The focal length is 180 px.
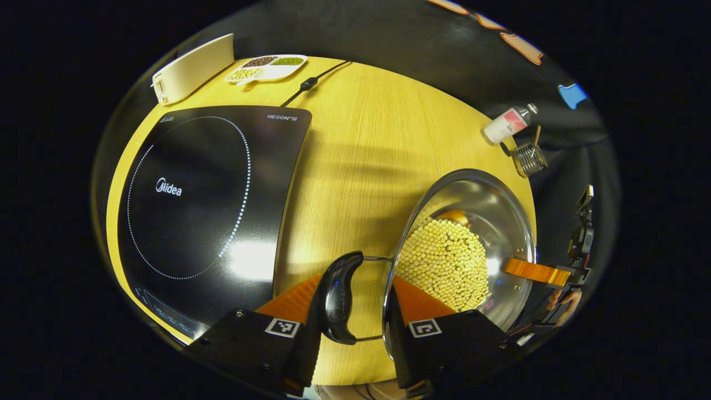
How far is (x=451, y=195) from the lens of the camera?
175mm

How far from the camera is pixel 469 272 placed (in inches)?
7.28

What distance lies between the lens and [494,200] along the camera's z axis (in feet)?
0.566

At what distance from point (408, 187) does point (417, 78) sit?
36.0 centimetres

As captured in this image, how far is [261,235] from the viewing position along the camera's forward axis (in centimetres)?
12.5

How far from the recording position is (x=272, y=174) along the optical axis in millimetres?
138

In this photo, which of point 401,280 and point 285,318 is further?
point 401,280

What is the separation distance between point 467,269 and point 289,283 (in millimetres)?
220

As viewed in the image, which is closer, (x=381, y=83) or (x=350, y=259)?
(x=350, y=259)

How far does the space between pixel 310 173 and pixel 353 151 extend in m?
0.065

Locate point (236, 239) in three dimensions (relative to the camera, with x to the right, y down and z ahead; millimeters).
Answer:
(-97, 33, 119)

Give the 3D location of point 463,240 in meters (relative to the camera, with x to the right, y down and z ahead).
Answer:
(0.142, 0.056, 0.199)

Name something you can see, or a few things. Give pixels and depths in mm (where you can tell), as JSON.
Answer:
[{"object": "black induction cooktop", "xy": [205, 194], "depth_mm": 117}, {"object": "bottle", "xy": [508, 123]}, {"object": "wire basket", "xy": [529, 158]}, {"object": "divided dish", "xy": [267, 66]}, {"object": "desk", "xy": [361, 144], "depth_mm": 228}, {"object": "steel pot", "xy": [464, 250], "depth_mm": 195}]

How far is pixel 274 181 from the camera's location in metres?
0.137

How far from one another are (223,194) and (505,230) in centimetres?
33.5

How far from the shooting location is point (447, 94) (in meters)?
0.340

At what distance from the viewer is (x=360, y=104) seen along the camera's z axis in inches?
9.83

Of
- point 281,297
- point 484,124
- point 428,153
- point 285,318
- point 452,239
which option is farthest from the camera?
point 484,124
